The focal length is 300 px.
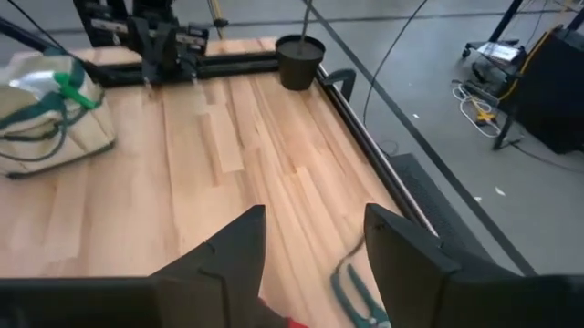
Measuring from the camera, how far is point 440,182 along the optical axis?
1.723 metres

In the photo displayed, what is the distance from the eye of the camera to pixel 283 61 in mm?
686

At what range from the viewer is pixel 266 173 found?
1.858ft

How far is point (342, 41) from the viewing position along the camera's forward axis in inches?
107.18

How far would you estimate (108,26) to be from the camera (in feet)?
1.518

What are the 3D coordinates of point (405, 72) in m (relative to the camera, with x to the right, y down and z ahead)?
(0.987, -0.791, 2.493)

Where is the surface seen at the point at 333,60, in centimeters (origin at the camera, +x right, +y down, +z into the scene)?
(37.5, -88.8, 248.9)

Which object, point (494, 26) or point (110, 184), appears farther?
point (494, 26)

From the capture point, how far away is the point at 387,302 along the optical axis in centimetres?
8.7

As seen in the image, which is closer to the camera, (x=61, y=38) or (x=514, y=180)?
(x=514, y=180)

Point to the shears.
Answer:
(365, 297)

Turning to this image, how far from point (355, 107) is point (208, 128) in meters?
1.640

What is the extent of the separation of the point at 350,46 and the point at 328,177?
2.437m

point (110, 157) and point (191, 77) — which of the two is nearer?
point (110, 157)

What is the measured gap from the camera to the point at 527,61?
1932 millimetres

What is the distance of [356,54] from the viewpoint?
2601 millimetres

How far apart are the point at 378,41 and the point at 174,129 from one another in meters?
2.675

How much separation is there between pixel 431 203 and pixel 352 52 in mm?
2159
